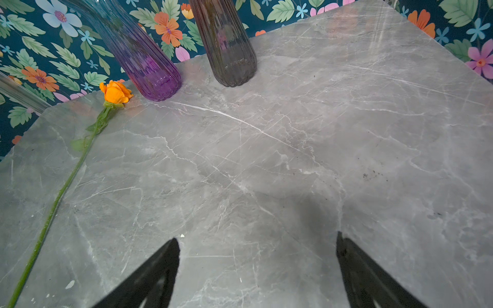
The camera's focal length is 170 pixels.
What would it take, sideways and vertically, for the arm to point at the vase at pixel 230,51? In cm, please. -> 4.9 left, 9.4 up
